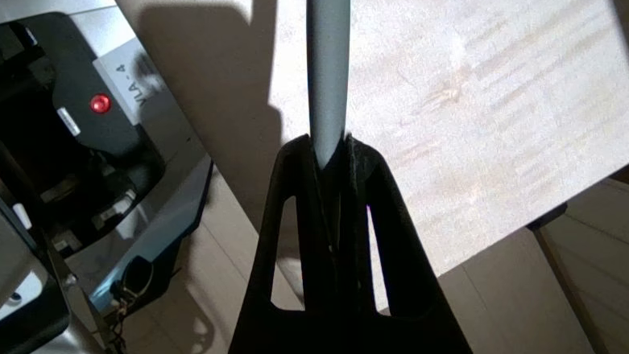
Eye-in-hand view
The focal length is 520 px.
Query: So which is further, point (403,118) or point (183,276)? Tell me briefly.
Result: point (183,276)
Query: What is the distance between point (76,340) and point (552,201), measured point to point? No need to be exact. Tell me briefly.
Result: 34 centimeters
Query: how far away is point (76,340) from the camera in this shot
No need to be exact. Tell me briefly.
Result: Roughly 39 centimeters from the viewpoint.
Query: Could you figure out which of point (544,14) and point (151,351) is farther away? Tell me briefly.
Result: Farther: point (151,351)
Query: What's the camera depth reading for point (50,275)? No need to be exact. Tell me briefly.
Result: 40 centimeters.
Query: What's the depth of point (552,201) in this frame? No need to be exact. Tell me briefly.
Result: It's 29 centimeters away.
